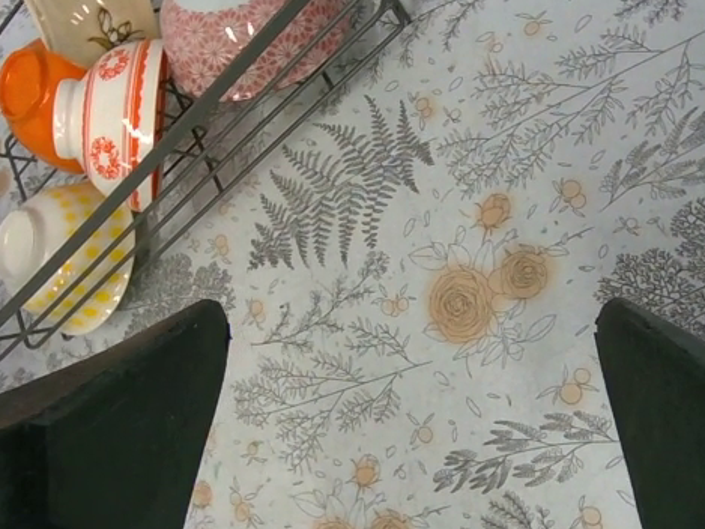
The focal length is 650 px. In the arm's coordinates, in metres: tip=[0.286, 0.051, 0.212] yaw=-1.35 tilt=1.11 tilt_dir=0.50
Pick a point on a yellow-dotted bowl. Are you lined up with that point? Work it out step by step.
Yellow-dotted bowl: at (39, 226)
Spot straight below the gripper: (620, 324)
Offset right in the picture ~ -0.375 m
Offset up in the picture ~ 0.073 m
Picture right, in the arm's axes = (cos(yaw), sin(yaw)) = (cos(-1.35), sin(-1.35)) = (0.219, -0.976)
Picture up, in the arm's axes = (-sin(yaw), cos(yaw)) = (0.976, 0.219)
Move = offset right * picture right + offset up * picture up = -0.375 * (0.219, -0.976) + 0.073 * (0.976, 0.219) = (-0.011, 0.382) m
Goal = tip + move = (0.286, 0.051) + (-0.011, 0.382) = (0.275, 0.433) m
Length of the move = sqrt((-0.011)**2 + 0.382**2) = 0.382 m
Lined up (within 0.02 m)? 0.382 >= 0.02, so no
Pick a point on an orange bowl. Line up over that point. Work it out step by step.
Orange bowl: at (35, 68)
Spot straight below the gripper: (620, 324)
Offset right in the picture ~ -0.389 m
Offset up in the picture ~ 0.191 m
Picture right, in the arm's axes = (cos(yaw), sin(yaw)) = (cos(-1.35), sin(-1.35)) = (0.219, -0.976)
Picture up, in the arm's axes = (-sin(yaw), cos(yaw)) = (0.976, 0.219)
Move = offset right * picture right + offset up * picture up = -0.389 * (0.219, -0.976) + 0.191 * (0.976, 0.219) = (0.101, 0.421) m
Goal = tip + move = (0.286, 0.051) + (0.101, 0.421) = (0.387, 0.472) m
Length of the move = sqrt(0.101**2 + 0.421**2) = 0.433 m
Lined up before moving (within 0.02 m)? 0.433 >= 0.02, so no
